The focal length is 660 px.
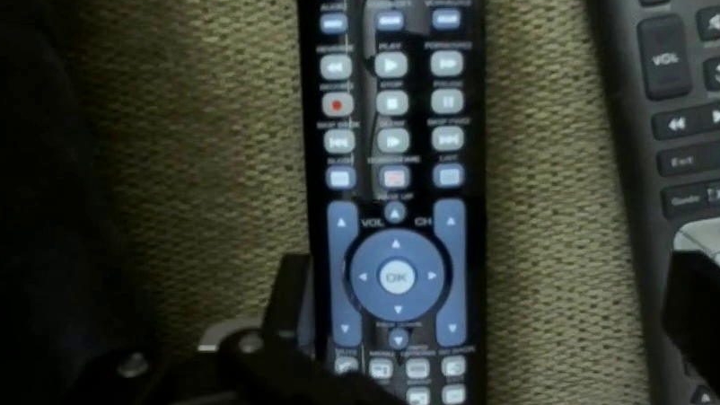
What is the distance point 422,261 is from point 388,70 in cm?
4.9

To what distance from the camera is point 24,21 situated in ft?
0.44

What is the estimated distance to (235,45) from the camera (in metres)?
0.18

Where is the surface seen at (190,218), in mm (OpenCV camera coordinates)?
(-50, 5, 195)

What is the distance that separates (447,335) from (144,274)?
0.09m

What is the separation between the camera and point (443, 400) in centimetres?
17.5

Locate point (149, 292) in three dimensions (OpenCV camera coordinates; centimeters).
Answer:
(-6.3, 2.7, 19.9)

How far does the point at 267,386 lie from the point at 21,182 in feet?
0.21

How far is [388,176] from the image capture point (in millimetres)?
164

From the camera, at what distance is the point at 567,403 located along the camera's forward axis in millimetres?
201

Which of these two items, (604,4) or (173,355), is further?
(173,355)

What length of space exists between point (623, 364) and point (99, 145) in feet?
0.55

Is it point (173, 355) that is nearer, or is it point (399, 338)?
point (399, 338)

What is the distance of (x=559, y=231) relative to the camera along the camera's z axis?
19.4 cm

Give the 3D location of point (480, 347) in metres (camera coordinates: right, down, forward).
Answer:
(0.032, 0.039, 0.177)

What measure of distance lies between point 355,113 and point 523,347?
0.09m

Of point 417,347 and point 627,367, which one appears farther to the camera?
point 627,367

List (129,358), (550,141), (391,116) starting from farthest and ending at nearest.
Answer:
1. (550,141)
2. (391,116)
3. (129,358)

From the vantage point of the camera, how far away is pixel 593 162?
0.19m

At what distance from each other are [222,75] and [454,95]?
6.8cm

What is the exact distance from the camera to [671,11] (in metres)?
0.16

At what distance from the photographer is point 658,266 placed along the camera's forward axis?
176mm

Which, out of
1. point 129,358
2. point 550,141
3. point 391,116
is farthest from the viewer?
point 550,141
